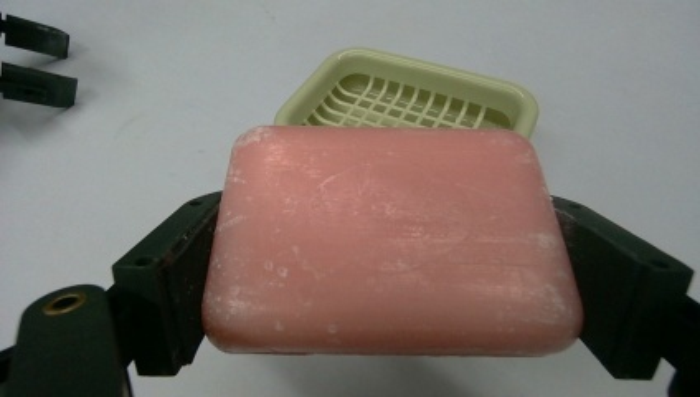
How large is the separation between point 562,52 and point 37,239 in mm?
348

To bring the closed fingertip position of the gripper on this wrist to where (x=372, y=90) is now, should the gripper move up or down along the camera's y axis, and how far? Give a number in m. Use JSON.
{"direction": "up", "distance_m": 0.073}

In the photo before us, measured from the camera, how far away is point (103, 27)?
339 mm

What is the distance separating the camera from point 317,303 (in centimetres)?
6.5

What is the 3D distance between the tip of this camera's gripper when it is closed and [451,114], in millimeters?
119

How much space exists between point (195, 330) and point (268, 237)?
24 millimetres

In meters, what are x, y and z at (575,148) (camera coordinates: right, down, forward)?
(0.125, -0.028, 0.197)

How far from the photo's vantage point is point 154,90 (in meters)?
0.271

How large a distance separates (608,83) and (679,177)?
0.243 ft

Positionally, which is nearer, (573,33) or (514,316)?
(514,316)

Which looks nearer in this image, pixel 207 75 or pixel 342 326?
pixel 342 326

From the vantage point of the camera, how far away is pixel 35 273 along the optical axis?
0.621ft

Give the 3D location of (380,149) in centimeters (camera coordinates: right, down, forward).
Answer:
(0.7, -1.1, 8.2)

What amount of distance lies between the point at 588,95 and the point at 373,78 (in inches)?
5.19

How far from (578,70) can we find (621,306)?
0.714 ft

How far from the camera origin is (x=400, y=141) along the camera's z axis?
0.083m

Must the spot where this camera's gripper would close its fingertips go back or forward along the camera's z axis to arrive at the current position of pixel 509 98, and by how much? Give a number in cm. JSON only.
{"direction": "forward", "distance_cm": 7.1}

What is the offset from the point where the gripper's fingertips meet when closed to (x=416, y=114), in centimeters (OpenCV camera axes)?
(2.9, -5.3, 9.0)

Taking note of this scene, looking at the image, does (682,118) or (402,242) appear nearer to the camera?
(402,242)

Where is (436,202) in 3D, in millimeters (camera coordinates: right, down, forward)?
(18, 1, 75)

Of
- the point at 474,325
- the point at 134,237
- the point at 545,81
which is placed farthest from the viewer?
the point at 545,81

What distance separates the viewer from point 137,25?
1.092ft

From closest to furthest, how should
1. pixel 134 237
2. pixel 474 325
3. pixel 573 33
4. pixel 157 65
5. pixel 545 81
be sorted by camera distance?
1. pixel 474 325
2. pixel 134 237
3. pixel 545 81
4. pixel 573 33
5. pixel 157 65

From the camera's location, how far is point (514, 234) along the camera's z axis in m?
0.072

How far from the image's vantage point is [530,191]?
0.077 meters

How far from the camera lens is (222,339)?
0.066m

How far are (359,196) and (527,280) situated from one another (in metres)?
0.036
